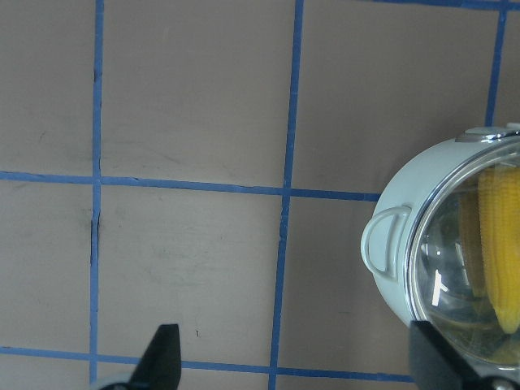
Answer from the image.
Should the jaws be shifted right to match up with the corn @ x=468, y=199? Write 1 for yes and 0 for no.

1

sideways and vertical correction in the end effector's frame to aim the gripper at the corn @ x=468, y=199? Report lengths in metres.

right: 0.219; up: 0.026

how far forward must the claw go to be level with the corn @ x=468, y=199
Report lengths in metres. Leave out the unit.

0.265

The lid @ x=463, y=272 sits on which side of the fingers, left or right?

right

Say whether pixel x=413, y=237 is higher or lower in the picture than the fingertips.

higher

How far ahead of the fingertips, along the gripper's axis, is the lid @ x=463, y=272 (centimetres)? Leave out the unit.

26.7

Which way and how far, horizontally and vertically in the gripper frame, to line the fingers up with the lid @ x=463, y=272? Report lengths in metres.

right: 0.220; down: 0.059

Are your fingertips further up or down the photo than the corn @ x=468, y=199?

down

